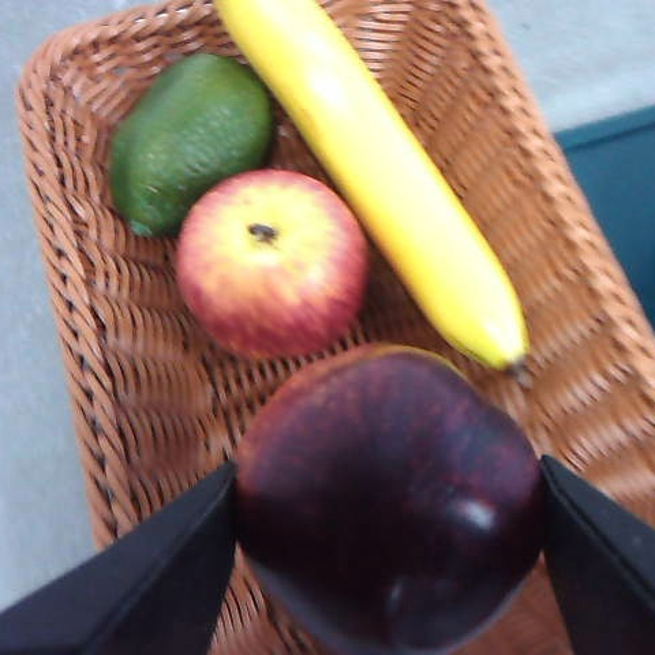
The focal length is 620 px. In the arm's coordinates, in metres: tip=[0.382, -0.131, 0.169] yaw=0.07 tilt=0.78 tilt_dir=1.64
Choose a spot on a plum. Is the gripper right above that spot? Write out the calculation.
Plum: pixel (389, 506)
Spot straight below the gripper: (396, 477)
Gap right in the image: about -0.002 m
Gap up in the image: about -0.009 m
Image right, in the arm's axes = (cos(yaw), sin(yaw)) = (cos(0.07), sin(0.07)) = (0.998, 0.070)
Image up, in the arm's axes = (-sin(yaw), cos(yaw)) = (-0.070, 0.998)
Move = gap right * image right + gap up * image up = -0.002 * (0.998, 0.070) + (-0.009) * (-0.070, 0.998) = (-0.001, -0.009) m
Target = tip + move = (0.382, -0.131) + (-0.001, -0.009) = (0.381, -0.140) m
Length of the move = sqrt((-0.001)^2 + (-0.009)^2) = 0.009 m
Lined up (within 0.02 m)? 0.009 < 0.02, so yes
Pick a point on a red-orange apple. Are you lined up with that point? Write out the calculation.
Red-orange apple: pixel (273, 258)
Spot straight below the gripper: (396, 477)
Gap right in the image: about -0.041 m
Gap up in the image: about 0.085 m
Image right, in the arm's axes = (cos(yaw), sin(yaw)) = (cos(0.07), sin(0.07)) = (0.998, 0.070)
Image up, in the arm's axes = (-sin(yaw), cos(yaw)) = (-0.070, 0.998)
Move = gap right * image right + gap up * image up = -0.041 * (0.998, 0.070) + 0.085 * (-0.070, 0.998) = (-0.047, 0.082) m
Target = tip + move = (0.382, -0.131) + (-0.047, 0.082) = (0.335, -0.049) m
Length of the move = sqrt((-0.047)^2 + 0.082^2) = 0.095 m
Lined up (within 0.02 m)? 0.095 >= 0.02, so no
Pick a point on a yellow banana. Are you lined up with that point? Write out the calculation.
Yellow banana: pixel (381, 179)
Spot straight below the gripper: (396, 477)
Gap right in the image: about -0.005 m
Gap up in the image: about 0.134 m
Image right, in the arm's axes = (cos(yaw), sin(yaw)) = (cos(0.07), sin(0.07)) = (0.998, 0.070)
Image up, in the arm's axes = (-sin(yaw), cos(yaw)) = (-0.070, 0.998)
Move = gap right * image right + gap up * image up = -0.005 * (0.998, 0.070) + 0.134 * (-0.070, 0.998) = (-0.014, 0.133) m
Target = tip + move = (0.382, -0.131) + (-0.014, 0.133) = (0.368, 0.002) m
Length of the move = sqrt((-0.014)^2 + 0.133^2) = 0.134 m
Lined up (within 0.02 m)? 0.134 >= 0.02, so no
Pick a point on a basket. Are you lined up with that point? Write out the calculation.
Basket: pixel (627, 396)
Spot straight below the gripper: (396, 477)
Gap right in the image: about 0.082 m
Gap up in the image: about 0.045 m
Image right, in the arm's axes = (cos(yaw), sin(yaw)) = (cos(0.07), sin(0.07)) = (0.998, 0.070)
Image up, in the arm's axes = (-sin(yaw), cos(yaw)) = (-0.070, 0.998)
Move = gap right * image right + gap up * image up = 0.082 * (0.998, 0.070) + 0.045 * (-0.070, 0.998) = (0.079, 0.051) m
Target = tip + move = (0.382, -0.131) + (0.079, 0.051) = (0.461, -0.080) m
Length of the move = sqrt(0.079^2 + 0.051^2) = 0.094 m
Lined up (within 0.02 m)? 0.094 >= 0.02, so no
